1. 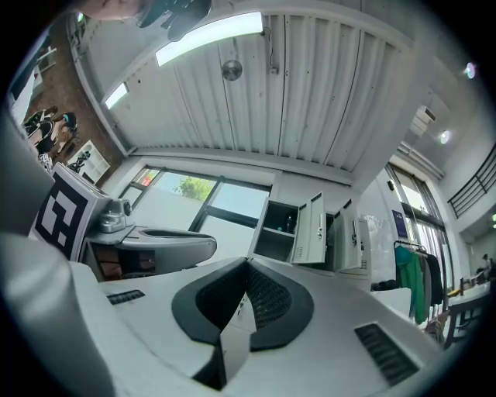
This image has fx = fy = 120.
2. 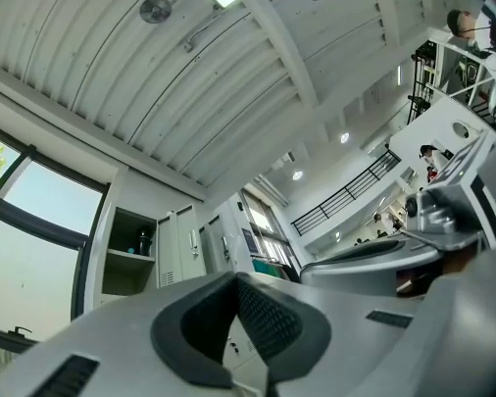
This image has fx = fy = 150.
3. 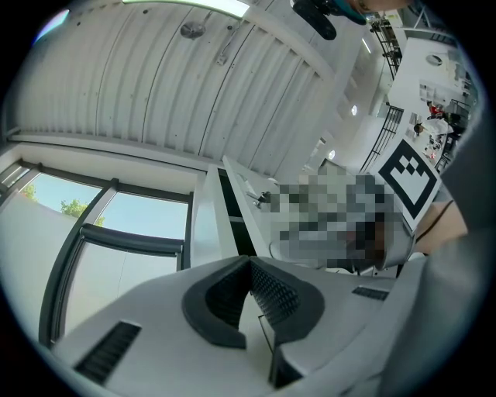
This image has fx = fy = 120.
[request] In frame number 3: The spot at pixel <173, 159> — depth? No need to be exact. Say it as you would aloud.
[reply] Four feet
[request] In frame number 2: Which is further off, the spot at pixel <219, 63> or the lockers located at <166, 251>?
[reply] The spot at pixel <219, 63>
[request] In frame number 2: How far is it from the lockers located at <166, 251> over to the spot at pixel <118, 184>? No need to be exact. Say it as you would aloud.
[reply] Three feet
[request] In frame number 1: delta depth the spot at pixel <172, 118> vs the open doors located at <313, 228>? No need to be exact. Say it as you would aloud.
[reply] Three feet
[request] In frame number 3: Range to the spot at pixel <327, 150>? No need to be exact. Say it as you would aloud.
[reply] Fifteen feet
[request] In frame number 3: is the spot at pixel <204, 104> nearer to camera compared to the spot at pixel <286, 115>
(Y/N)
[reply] Y
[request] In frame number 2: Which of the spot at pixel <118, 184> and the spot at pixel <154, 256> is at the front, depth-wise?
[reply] The spot at pixel <154, 256>
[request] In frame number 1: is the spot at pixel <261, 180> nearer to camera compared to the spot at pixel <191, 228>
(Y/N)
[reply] N
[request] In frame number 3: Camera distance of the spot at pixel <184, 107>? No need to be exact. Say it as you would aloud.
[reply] Three feet
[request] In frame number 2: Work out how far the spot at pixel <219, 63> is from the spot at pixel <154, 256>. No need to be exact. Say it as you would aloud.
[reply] Five feet
